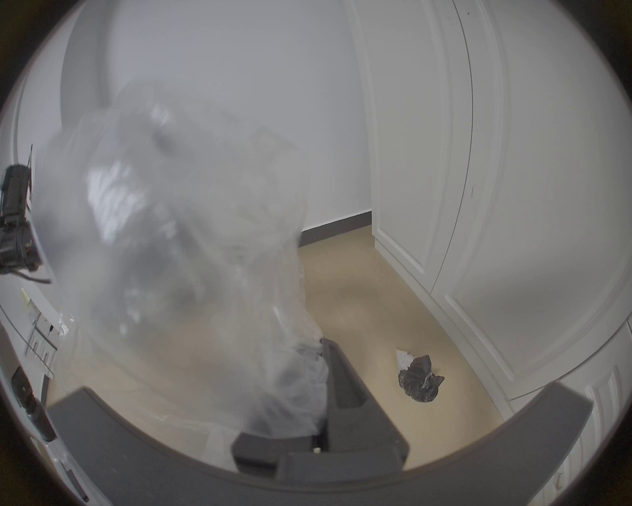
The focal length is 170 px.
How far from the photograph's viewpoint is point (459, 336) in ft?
1.254

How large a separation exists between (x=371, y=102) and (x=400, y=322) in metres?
0.730

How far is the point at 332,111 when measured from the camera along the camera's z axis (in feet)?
1.971

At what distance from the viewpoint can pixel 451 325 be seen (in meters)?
0.413

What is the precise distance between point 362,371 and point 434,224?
18.14 inches

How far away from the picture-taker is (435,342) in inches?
17.10

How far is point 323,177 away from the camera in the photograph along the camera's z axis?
773mm

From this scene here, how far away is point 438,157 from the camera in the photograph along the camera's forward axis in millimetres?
296

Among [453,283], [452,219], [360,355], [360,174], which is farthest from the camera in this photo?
[360,174]

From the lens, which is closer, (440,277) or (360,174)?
(440,277)

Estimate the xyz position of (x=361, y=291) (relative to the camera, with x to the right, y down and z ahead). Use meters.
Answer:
(0.184, 0.149, 0.660)

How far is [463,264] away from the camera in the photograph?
32.3 cm

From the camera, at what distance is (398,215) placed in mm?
538

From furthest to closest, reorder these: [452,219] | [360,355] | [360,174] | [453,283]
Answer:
[360,174] > [360,355] > [453,283] > [452,219]

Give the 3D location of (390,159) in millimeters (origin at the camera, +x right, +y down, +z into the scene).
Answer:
(232, -294, 463)

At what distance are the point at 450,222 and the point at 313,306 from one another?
1.750 ft

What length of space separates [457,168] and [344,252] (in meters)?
0.643

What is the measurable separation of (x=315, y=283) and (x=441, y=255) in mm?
504

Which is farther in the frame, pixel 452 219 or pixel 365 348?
pixel 365 348

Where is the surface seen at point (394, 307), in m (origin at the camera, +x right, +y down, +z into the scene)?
(0.285, 0.195, 0.572)

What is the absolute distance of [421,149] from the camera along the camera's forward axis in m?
0.334

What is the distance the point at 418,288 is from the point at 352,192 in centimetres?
56.9
